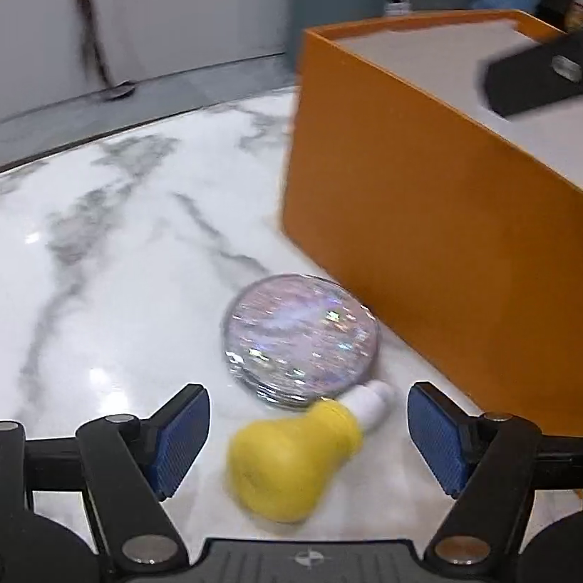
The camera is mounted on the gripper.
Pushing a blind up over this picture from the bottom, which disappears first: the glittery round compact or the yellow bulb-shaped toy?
the yellow bulb-shaped toy
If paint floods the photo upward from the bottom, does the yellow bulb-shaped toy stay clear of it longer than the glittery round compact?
no
